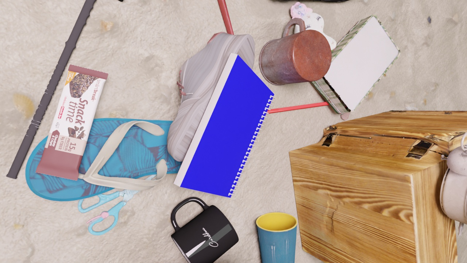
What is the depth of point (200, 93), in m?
0.50
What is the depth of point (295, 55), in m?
0.56
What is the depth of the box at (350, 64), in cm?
70.8
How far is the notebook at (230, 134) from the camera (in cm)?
55.9
